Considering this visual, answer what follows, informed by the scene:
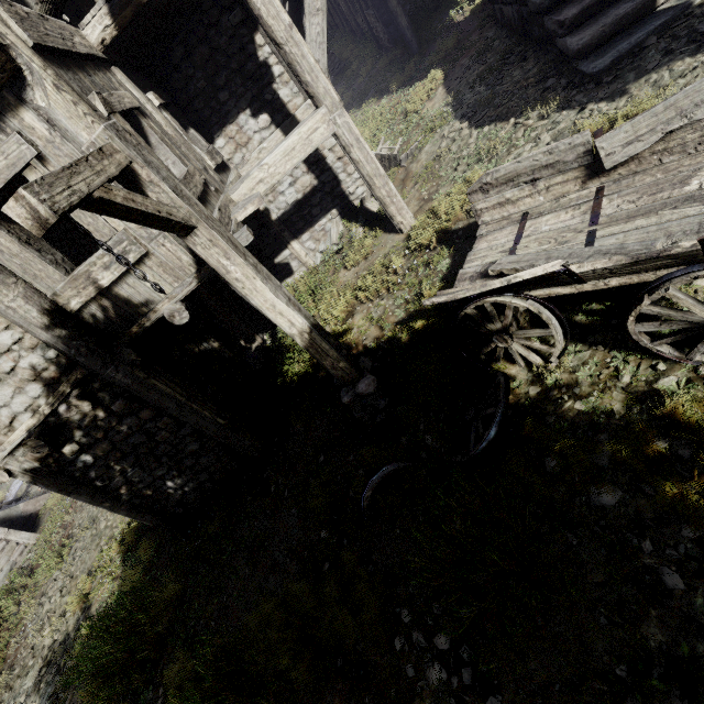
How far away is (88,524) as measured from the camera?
10.8m

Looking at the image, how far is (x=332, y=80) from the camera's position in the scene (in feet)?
62.8

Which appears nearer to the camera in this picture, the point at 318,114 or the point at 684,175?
the point at 684,175

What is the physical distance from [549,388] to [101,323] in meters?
5.79

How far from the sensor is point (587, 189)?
159 inches

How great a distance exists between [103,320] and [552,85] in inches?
344

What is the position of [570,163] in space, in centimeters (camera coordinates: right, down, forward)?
(243, -210, 391)

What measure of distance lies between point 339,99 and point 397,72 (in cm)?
931

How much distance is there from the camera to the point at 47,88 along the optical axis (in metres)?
3.42

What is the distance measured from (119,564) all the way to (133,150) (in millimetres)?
9791

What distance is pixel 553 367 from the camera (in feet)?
12.8

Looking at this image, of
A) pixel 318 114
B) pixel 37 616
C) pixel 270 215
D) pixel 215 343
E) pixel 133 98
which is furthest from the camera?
pixel 37 616

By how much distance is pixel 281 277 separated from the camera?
992 centimetres

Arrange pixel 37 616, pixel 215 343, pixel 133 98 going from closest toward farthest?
1. pixel 133 98
2. pixel 215 343
3. pixel 37 616

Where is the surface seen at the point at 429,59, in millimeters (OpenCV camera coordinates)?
(2437, -9178, 11062)

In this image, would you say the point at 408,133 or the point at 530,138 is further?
the point at 408,133

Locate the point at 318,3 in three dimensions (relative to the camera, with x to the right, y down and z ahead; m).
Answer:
(-0.66, -6.85, 6.92)

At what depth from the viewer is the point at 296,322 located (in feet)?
13.3

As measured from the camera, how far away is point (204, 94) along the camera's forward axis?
729cm

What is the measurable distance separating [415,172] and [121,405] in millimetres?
7771

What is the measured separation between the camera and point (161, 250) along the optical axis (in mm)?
4496

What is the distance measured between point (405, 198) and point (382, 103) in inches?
269

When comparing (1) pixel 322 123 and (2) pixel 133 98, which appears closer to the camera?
(2) pixel 133 98
